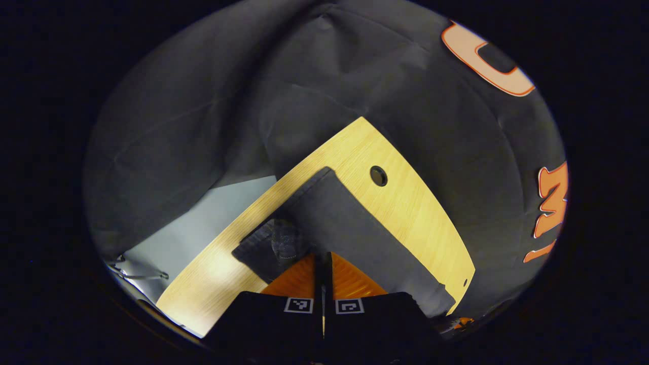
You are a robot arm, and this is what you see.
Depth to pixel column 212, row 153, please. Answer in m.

0.550 metres.

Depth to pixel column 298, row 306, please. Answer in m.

0.061 metres.

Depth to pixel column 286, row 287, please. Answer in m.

0.083 metres.

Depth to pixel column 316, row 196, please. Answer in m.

0.255 metres.

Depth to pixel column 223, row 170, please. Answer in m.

0.731 metres.

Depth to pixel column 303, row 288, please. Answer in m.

0.083 metres.

